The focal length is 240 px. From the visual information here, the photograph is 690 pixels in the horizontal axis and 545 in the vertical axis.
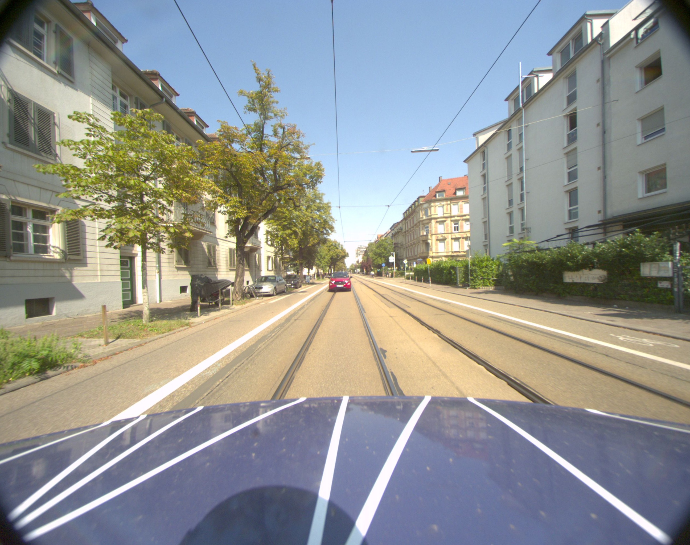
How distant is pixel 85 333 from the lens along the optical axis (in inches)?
275

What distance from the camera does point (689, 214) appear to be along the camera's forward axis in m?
9.99

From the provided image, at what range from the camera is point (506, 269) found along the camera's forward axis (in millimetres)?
15297

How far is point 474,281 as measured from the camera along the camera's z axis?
62.3 ft

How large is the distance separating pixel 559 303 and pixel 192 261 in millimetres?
20642

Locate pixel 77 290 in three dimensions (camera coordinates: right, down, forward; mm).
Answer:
(-9859, 571, 8875)

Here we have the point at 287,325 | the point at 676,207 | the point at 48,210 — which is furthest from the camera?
the point at 676,207

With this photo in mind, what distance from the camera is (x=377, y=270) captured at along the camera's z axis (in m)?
76.3

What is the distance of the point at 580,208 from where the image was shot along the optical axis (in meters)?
16.3

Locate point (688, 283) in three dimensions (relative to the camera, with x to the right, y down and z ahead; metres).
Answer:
(10.34, 0.23, 7.32)

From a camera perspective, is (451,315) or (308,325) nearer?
(308,325)

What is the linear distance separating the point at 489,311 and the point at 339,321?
6.42m

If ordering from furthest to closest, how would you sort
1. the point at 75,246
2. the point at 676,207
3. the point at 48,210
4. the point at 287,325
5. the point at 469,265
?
1. the point at 469,265
2. the point at 676,207
3. the point at 75,246
4. the point at 48,210
5. the point at 287,325

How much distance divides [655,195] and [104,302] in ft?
86.9

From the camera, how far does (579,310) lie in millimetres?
9464

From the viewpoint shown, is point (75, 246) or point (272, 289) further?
point (272, 289)

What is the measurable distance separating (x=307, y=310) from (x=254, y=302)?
499 cm

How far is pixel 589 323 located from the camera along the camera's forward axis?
770 centimetres

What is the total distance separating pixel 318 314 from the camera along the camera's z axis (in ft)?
32.0

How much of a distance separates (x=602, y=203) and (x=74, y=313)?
27016mm

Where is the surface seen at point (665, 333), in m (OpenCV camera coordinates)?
(8.32, 1.51, 6.32)

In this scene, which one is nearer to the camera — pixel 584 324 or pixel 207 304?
pixel 584 324

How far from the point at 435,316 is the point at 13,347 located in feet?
33.0
